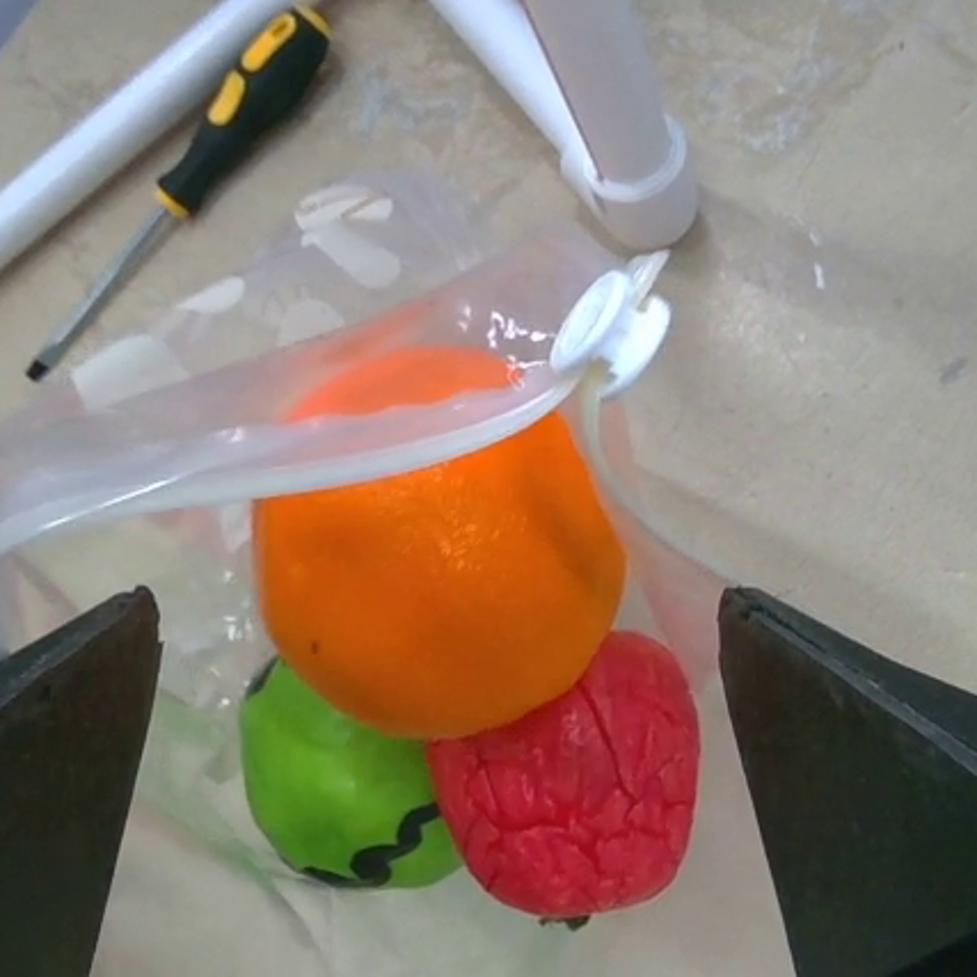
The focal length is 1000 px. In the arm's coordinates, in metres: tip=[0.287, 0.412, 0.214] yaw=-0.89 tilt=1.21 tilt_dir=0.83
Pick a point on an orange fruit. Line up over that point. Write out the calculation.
Orange fruit: at (442, 573)
Spot straight below the gripper: (510, 659)
Offset right in the image ≈ -0.007 m
Offset up in the image ≈ 0.012 m
Image right, in the arm's axes = (cos(yaw), sin(yaw)) = (cos(-0.89), sin(-0.89)) = (0.629, -0.777)
Image up, in the arm's axes = (-sin(yaw), cos(yaw)) = (0.777, 0.629)
Move = offset right × image right + offset up × image up = -0.007 × (0.629, -0.777) + 0.012 × (0.777, 0.629) = (0.005, 0.013) m
Target = tip + move = (0.287, 0.412) + (0.005, 0.013) = (0.292, 0.425) m
Length of the move = √(0.005² + 0.013²) = 0.014 m
Already lined up (within 0.02 m)? 0.014 < 0.02, so yes
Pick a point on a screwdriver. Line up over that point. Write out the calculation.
Screwdriver: at (259, 92)
Spot straight below the gripper: (510, 659)
Offset right in the image ≈ -0.139 m
Offset up in the image ≈ 0.258 m
Image right, in the arm's axes = (cos(yaw), sin(yaw)) = (cos(-0.89), sin(-0.89)) = (0.629, -0.777)
Image up, in the arm's axes = (-sin(yaw), cos(yaw)) = (0.777, 0.629)
Move = offset right × image right + offset up × image up = -0.139 × (0.629, -0.777) + 0.258 × (0.777, 0.629) = (0.113, 0.270) m
Target = tip + move = (0.287, 0.412) + (0.113, 0.270) = (0.400, 0.682) m
Length of the move = √(0.113² + 0.270²) = 0.293 m
Already lined up (within 0.02 m)? 0.293 ≥ 0.02, so no
